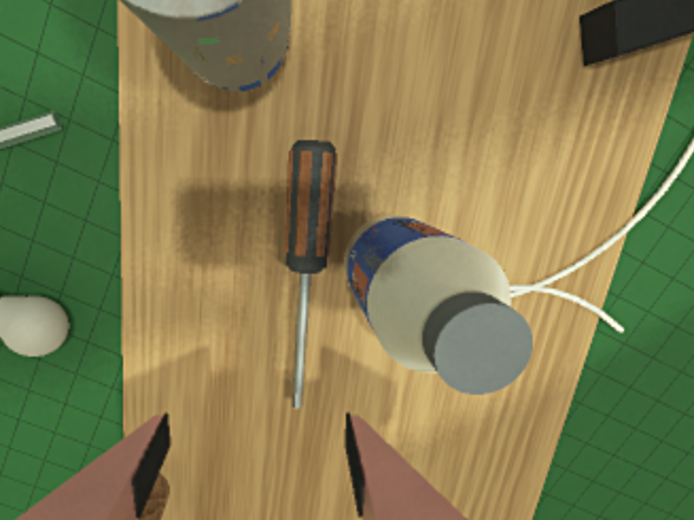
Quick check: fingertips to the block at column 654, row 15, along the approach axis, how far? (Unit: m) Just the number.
0.107
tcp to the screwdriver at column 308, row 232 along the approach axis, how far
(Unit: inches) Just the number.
4.3
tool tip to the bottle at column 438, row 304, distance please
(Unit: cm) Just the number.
7.0
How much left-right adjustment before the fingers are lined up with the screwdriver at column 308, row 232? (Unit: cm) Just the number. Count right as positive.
+1.9
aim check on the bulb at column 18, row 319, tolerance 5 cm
No
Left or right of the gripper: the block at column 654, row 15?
right
